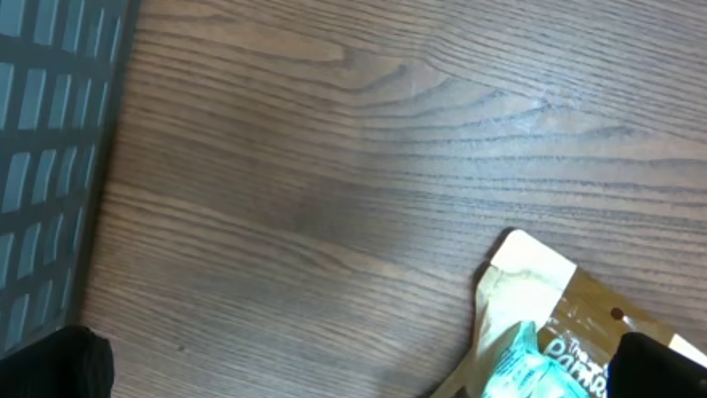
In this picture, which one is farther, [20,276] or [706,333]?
[706,333]

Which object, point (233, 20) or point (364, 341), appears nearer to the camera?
point (233, 20)

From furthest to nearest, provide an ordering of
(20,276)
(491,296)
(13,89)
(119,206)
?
(119,206)
(491,296)
(20,276)
(13,89)

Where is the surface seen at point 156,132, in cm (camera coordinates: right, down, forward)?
(-12.7, -4.3, 33.3)

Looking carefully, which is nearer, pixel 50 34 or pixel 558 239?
pixel 50 34

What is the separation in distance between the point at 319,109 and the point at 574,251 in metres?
0.185

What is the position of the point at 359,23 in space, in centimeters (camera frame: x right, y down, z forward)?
(0.4, -10.9, 31.9)

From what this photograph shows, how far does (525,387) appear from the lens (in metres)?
0.289

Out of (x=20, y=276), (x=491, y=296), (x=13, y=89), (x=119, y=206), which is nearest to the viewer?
(x=13, y=89)

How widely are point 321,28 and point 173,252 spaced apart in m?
0.174

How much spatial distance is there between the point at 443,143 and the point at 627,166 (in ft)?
0.380

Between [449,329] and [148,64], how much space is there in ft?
0.846

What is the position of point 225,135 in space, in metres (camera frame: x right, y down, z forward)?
(-0.082, -0.041, 0.331)

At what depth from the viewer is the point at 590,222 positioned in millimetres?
328

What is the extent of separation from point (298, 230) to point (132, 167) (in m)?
0.116

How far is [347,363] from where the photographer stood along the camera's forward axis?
1.144 feet

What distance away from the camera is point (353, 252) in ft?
1.109

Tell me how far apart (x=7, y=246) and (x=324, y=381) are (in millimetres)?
206

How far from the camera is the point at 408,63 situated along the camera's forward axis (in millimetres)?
320

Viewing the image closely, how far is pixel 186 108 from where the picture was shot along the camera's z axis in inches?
13.00

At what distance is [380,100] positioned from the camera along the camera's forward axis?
32.4 cm

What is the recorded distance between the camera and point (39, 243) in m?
0.264

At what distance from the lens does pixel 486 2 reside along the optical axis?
1.028 ft
